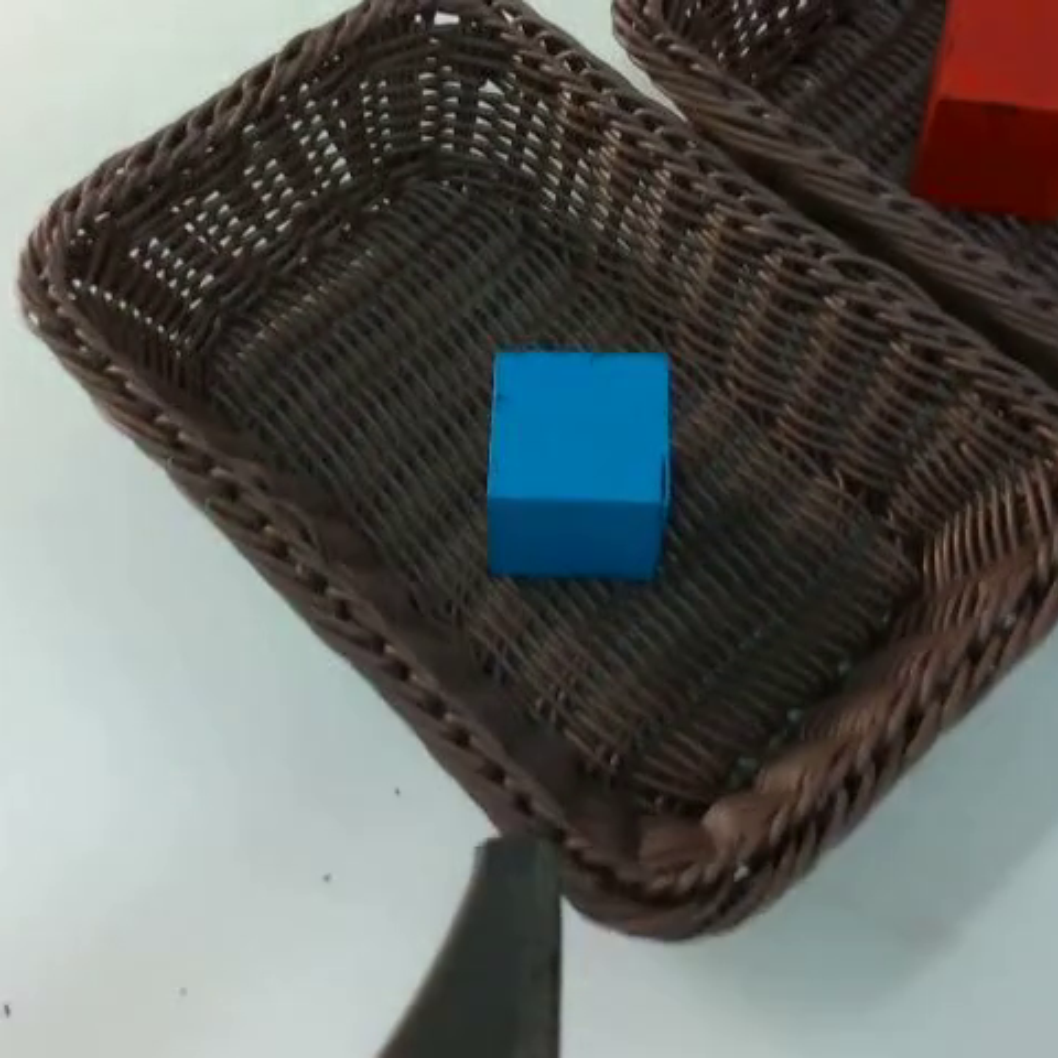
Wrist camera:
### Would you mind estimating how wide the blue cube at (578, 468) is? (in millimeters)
Somewhere near 49 millimeters.

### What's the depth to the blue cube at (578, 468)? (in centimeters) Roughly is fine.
Roughly 37 centimeters from the viewpoint.

